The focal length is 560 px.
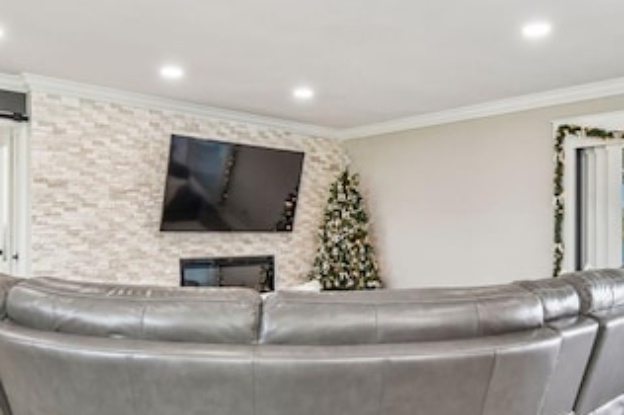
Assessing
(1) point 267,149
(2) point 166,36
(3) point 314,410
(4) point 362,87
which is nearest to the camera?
(3) point 314,410

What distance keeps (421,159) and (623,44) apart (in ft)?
8.68

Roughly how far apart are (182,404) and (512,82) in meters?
4.13

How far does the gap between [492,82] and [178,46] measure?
2.58m

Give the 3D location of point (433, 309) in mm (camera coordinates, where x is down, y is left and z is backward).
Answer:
(304, -364, -1634)

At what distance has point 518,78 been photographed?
4.57m

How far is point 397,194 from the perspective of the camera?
6.42m

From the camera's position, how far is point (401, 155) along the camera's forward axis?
6405 millimetres

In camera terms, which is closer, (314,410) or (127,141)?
(314,410)

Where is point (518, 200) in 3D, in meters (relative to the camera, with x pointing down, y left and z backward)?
(-0.06, -1.98, -5.25)

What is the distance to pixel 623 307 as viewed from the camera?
2.31 meters

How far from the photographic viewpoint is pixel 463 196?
5.72 m

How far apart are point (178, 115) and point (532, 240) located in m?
3.64

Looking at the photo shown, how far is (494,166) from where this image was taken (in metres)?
5.45

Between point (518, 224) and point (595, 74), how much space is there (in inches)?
59.5

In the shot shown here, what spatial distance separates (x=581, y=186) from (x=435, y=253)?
5.50 feet

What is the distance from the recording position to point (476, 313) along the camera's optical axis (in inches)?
65.7

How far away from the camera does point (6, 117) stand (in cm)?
472

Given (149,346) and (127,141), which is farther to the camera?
(127,141)

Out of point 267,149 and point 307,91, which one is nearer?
point 307,91

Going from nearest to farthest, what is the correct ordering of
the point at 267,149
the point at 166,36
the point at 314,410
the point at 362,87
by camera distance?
the point at 314,410
the point at 166,36
the point at 362,87
the point at 267,149

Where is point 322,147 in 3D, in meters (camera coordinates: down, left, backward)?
(-0.74, -0.15, -6.89)

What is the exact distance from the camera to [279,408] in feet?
4.74
